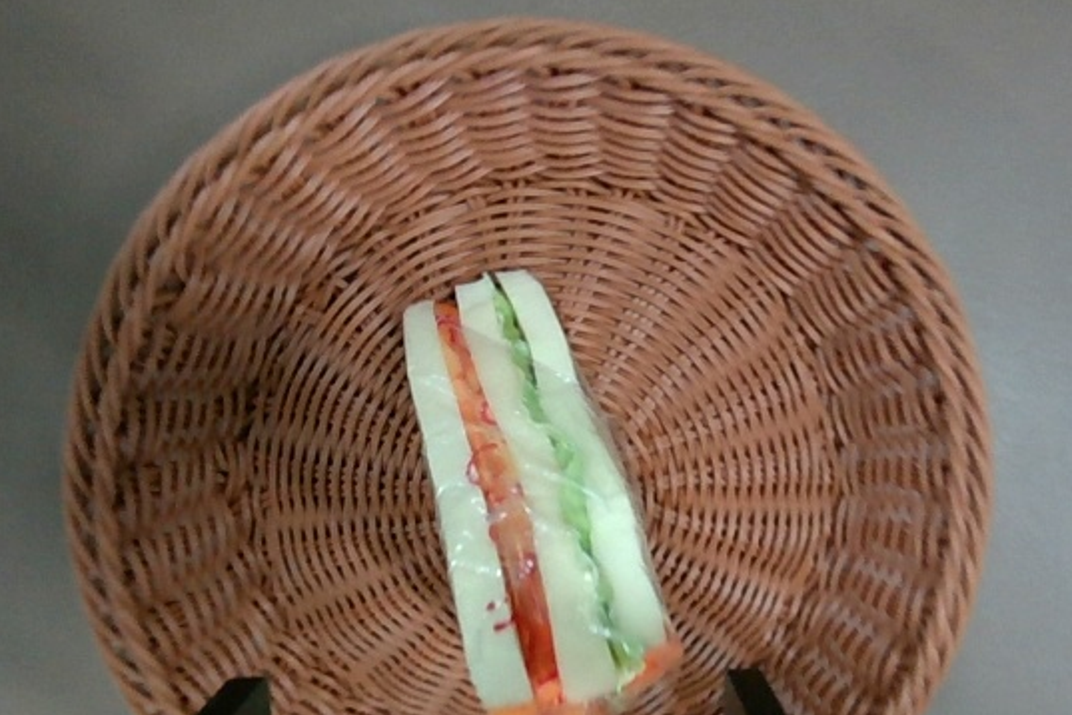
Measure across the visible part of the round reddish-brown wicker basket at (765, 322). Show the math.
True size: about 28.8 cm
Edge pixels: (66, 451), (989, 458)
Apparent size = sqrt((989 - 66)^2 + (458 - 451)^2) = 923 px
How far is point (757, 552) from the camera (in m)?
0.29
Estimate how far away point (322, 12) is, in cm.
27.1
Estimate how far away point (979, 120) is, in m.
0.28
